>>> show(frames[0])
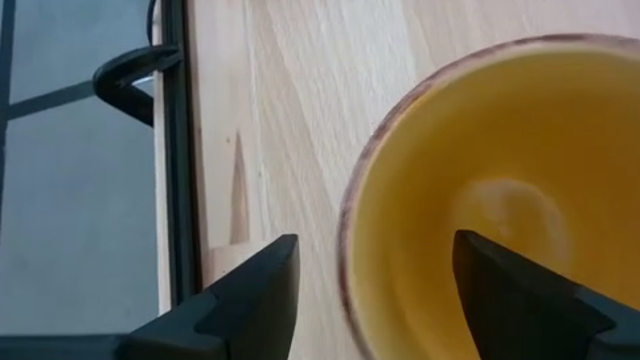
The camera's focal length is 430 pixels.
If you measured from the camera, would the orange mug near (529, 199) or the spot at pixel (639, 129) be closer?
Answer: the spot at pixel (639, 129)
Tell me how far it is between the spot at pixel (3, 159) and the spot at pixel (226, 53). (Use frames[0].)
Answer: 1.671 m
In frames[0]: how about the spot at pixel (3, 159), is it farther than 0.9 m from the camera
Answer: yep
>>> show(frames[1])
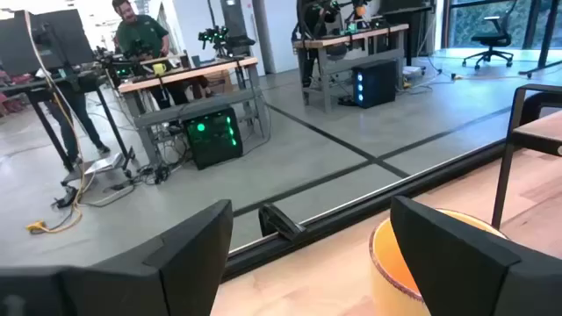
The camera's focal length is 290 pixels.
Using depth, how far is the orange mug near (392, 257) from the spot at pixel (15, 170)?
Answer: 4.359 m
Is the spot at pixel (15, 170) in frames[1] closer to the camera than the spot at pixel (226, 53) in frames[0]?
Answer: nope
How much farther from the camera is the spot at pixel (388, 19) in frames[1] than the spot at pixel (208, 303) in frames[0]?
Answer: 3.612 m
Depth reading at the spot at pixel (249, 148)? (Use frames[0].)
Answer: 0.396 m
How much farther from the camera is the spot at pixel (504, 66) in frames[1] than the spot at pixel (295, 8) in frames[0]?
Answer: 3.938 m
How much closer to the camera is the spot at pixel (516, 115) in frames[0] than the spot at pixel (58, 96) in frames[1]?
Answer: 2.084 m
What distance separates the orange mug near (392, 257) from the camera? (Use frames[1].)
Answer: 0.209 m
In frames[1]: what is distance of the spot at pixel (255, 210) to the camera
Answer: 1.883 m
